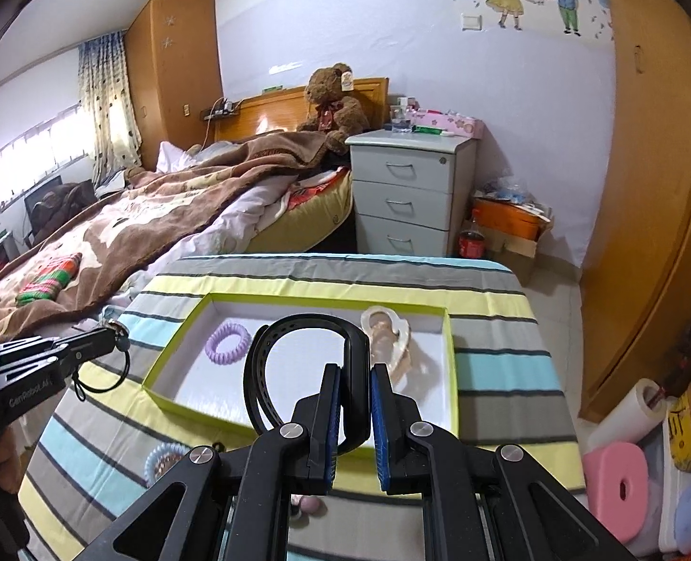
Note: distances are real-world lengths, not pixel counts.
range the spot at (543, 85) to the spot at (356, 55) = 94.1cm
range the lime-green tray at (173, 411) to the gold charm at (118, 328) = 10.0cm
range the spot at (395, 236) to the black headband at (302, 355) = 90.4cm
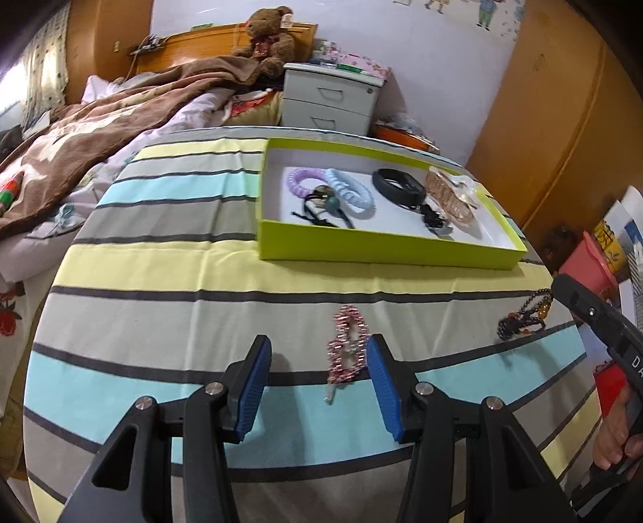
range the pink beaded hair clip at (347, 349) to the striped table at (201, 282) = 10.1cm
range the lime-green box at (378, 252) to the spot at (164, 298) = 14.9cm
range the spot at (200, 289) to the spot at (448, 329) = 17.5cm
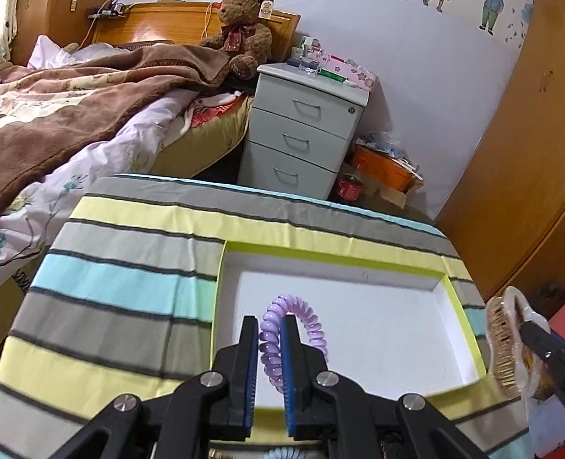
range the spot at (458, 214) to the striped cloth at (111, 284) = 137.2cm
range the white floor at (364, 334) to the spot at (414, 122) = 132.0cm
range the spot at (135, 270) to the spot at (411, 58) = 143.3cm
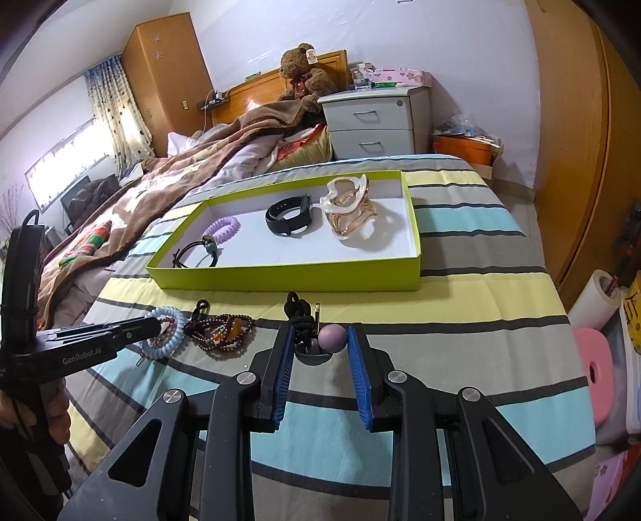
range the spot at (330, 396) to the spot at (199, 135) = 231.3cm
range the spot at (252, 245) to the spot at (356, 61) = 142.9cm
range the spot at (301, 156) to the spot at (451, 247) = 92.0cm
